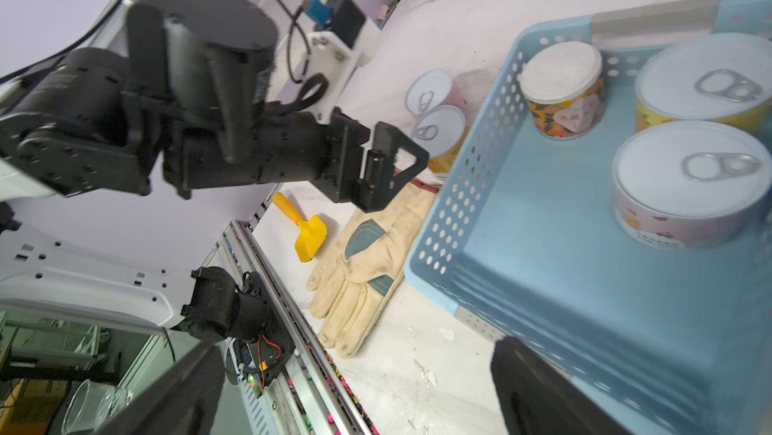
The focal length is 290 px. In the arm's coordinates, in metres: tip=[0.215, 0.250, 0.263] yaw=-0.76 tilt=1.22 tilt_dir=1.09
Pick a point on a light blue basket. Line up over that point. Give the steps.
Light blue basket: at (653, 323)
Where the gripper would land: (528, 405)
Gap right in the picture ≈ 0.106 m
Gap up in the picture ≈ 0.047 m
Picture right, in the arm's axes = (cos(yaw), sin(yaw)) = (cos(-0.76), sin(-0.76)) = (0.725, -0.689)
Picture up, in the arm's axes = (-sin(yaw), cos(yaw)) = (0.689, 0.725)
Move = gap right × picture right + gap up × picture up = 0.106 × (0.725, -0.689) + 0.047 × (0.689, 0.725) = (0.109, -0.039) m
New position = tip + move = (0.215, 0.250) + (0.109, -0.039) = (0.324, 0.211) m
Distance to move = √(0.109² + (-0.039)²) = 0.116 m
Lined up to begin with (within 0.02 m)? 0.116 ≥ 0.02, so no
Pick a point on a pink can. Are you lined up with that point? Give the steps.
Pink can: at (693, 170)
Where the gripper would land: (528, 405)
Gap right in the picture ≈ 0.161 m
Gap up in the picture ≈ 0.119 m
Picture right, in the arm's axes = (cos(yaw), sin(yaw)) = (cos(-0.76), sin(-0.76)) = (0.725, -0.689)
Picture up, in the arm's axes = (-sin(yaw), cos(yaw)) = (0.689, 0.725)
Move = gap right × picture right + gap up × picture up = 0.161 × (0.725, -0.689) + 0.119 × (0.689, 0.725) = (0.199, -0.025) m
New position = tip + move = (0.215, 0.250) + (0.199, -0.025) = (0.414, 0.225) m
Distance to move = √(0.199² + (-0.025)²) = 0.201 m
Lined up (within 0.02 m)? 0.201 ≥ 0.02, so no
